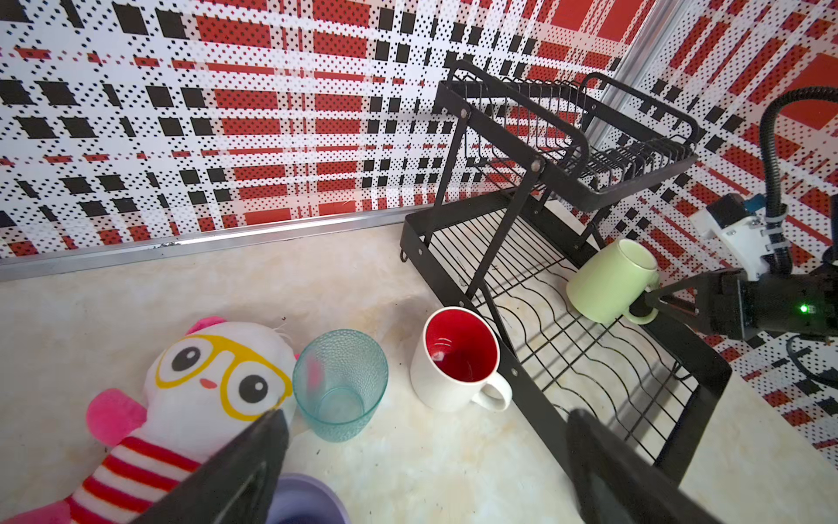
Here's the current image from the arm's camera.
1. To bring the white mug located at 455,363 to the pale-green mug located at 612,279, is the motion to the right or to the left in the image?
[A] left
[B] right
[B] right
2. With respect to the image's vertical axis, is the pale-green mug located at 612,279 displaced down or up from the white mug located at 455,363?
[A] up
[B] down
[A] up
